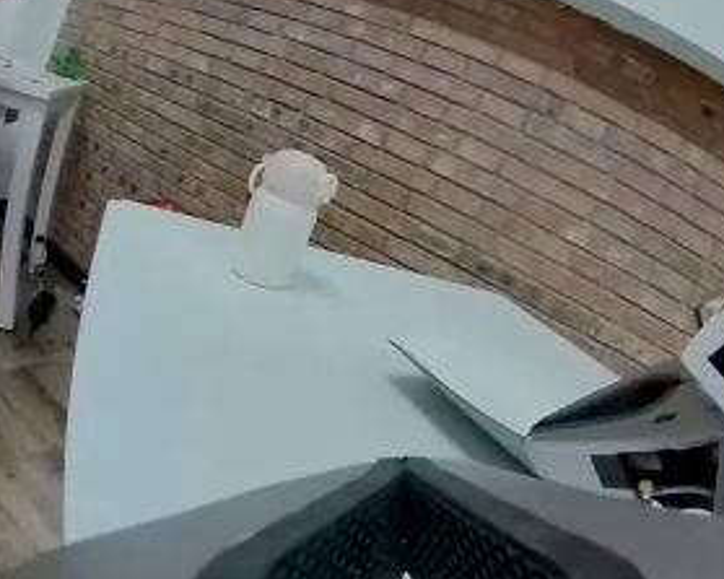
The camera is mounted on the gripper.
Input: Which is closer to where the photo was taken from, the cup at x=281, y=219 or the surface at x=177, y=468?
A) the surface at x=177, y=468
B) the cup at x=281, y=219
Output: A) the surface at x=177, y=468
Input: Which is closer to where the photo was taken from, the surface at x=240, y=110 or the surface at x=608, y=146?
A) the surface at x=608, y=146
B) the surface at x=240, y=110
Output: A) the surface at x=608, y=146
Input: Which is closer to where the photo was taken from, the surface at x=592, y=138 or the surface at x=284, y=395?
A) the surface at x=284, y=395
B) the surface at x=592, y=138
Output: A) the surface at x=284, y=395
Input: Which is closer to where the photo was taken from, the surface at x=112, y=48 or the surface at x=265, y=307?
A) the surface at x=112, y=48
B) the surface at x=265, y=307
Output: B) the surface at x=265, y=307
Input: Distance between the surface at x=177, y=468 and the cup at x=281, y=219 please
A) 130 mm
B) 245 mm
C) 69 mm
Output: B) 245 mm
Input: Estimate how far the surface at x=265, y=307 lies from the surface at x=608, y=146 in the physical scene.
A) 1301 mm
B) 532 mm
C) 832 mm
Output: C) 832 mm
